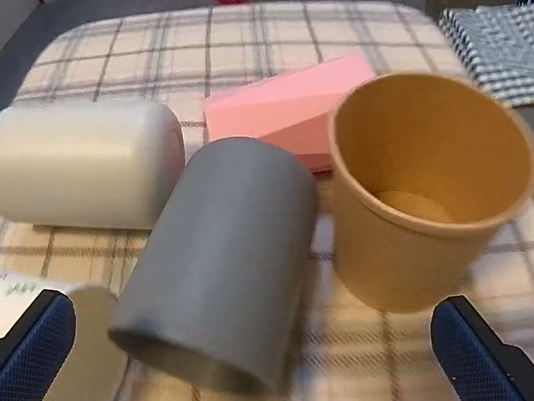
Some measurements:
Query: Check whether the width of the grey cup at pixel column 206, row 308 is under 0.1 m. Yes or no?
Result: Yes.
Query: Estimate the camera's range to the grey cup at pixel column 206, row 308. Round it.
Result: 0.14 m.
